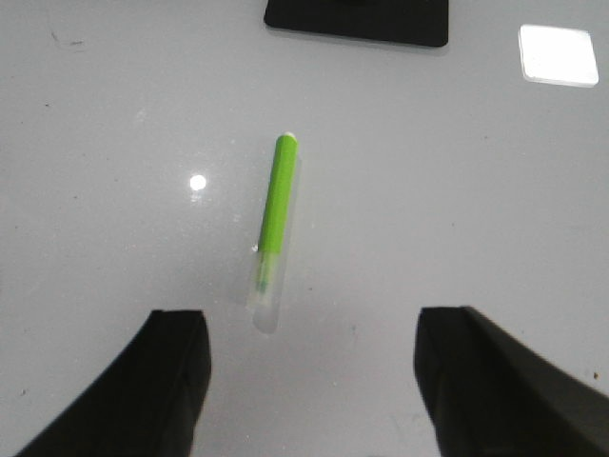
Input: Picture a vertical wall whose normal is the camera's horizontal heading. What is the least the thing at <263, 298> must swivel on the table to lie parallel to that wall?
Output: 84°
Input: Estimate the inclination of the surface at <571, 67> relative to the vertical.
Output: 90°
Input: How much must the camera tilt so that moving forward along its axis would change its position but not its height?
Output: 65°
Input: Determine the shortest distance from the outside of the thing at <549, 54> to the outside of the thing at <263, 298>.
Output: 21.0 cm
